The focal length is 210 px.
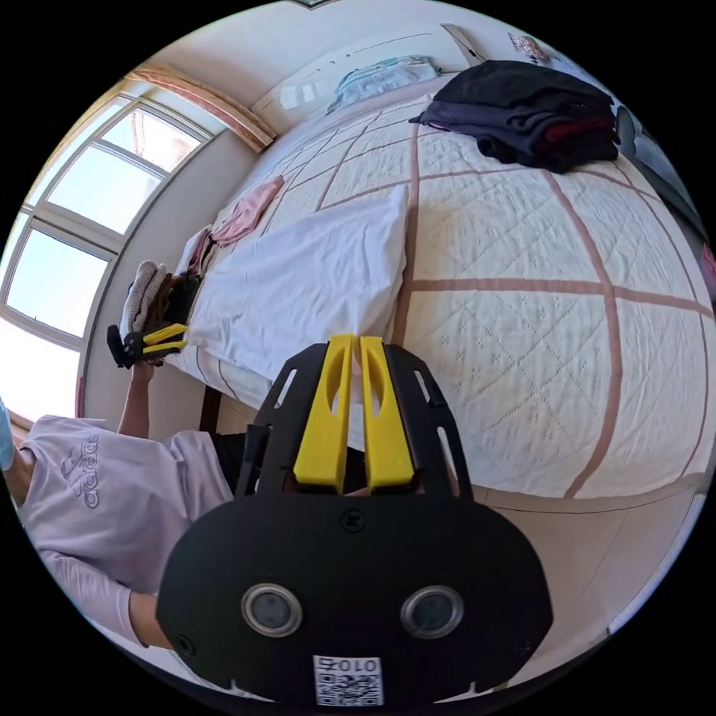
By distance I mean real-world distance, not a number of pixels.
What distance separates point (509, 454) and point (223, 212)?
1701mm

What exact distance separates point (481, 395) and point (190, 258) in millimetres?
1097

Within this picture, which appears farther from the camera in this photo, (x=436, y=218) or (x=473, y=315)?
(x=436, y=218)

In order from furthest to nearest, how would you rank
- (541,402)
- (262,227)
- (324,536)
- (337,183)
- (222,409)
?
(222,409)
(262,227)
(337,183)
(541,402)
(324,536)

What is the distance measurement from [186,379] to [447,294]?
6.425 ft

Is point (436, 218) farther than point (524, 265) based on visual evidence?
Yes

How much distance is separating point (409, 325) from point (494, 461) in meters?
0.151

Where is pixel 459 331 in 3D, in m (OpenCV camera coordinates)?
(0.091, -0.030, 0.175)

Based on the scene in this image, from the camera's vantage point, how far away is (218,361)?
1.419 feet

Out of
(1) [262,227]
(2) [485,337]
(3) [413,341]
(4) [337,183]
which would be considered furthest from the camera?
(1) [262,227]

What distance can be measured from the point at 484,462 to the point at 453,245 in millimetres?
221

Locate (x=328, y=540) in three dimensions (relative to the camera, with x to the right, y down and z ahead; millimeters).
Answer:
(-7, 43, 41)

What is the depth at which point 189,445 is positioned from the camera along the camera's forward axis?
1.284 feet

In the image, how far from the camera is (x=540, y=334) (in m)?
0.134

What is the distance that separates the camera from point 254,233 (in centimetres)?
50.7

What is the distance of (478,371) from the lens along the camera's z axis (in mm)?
161

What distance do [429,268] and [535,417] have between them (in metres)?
0.174

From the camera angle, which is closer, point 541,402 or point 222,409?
point 541,402

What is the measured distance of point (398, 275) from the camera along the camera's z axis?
0.207 meters

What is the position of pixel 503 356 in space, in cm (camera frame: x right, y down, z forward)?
(12.0, -0.7, 15.0)

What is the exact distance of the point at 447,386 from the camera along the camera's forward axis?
0.571 ft

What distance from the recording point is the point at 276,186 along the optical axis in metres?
0.527

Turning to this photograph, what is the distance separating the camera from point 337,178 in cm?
36.4
